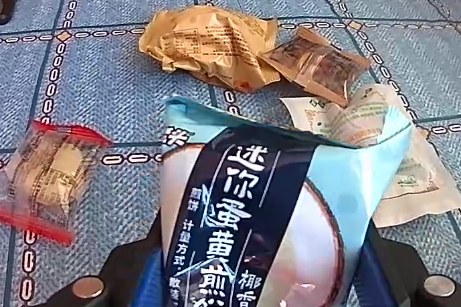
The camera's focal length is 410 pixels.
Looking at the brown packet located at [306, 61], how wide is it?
about 0.055 m
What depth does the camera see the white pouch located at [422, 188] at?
about 0.222 m
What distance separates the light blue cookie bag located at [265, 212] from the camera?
about 0.094 m
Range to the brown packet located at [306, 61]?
about 0.275 m
